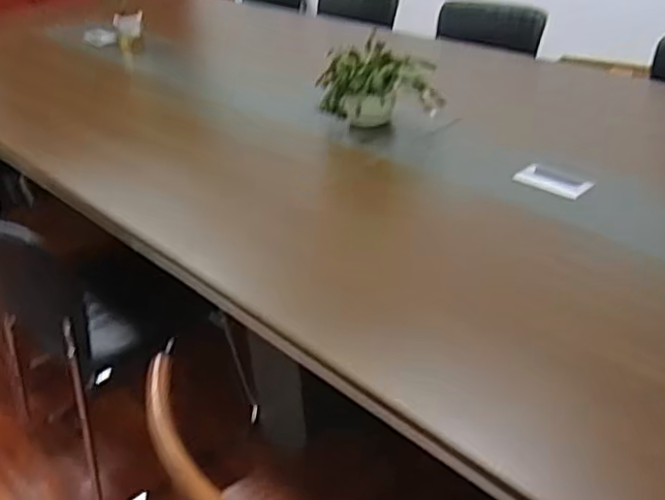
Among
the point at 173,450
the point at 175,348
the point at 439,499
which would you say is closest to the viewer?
the point at 173,450

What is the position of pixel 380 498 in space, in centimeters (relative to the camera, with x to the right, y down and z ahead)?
(8.7, 44.9, 122.8)

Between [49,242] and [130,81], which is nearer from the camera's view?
[49,242]

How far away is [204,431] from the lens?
5.543 feet

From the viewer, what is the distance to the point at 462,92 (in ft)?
7.86

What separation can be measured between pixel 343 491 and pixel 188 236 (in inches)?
51.22

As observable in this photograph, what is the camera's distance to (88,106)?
235.6 centimetres

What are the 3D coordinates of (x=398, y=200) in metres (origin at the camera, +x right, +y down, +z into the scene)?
(0.149, -0.111, 1.543)

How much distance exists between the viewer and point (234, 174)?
8.610ft

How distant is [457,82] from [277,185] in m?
0.77

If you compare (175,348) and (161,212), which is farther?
(161,212)

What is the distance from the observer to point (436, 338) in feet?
5.00

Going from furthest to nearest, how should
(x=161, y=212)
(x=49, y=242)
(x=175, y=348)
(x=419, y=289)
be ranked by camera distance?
(x=161, y=212), (x=49, y=242), (x=175, y=348), (x=419, y=289)

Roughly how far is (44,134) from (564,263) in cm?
173.6

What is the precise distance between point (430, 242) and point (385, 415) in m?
0.63

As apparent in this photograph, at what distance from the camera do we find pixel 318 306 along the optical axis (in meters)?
1.65

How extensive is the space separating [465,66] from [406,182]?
101.8 cm

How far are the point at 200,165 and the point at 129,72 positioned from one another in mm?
421

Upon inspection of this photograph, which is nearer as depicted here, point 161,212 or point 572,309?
point 572,309

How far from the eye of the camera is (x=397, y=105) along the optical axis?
163.5 cm

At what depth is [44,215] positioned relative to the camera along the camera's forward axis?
2197 millimetres

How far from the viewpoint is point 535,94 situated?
7.348ft

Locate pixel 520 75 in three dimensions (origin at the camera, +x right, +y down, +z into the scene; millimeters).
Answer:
(628, -579, 2263)
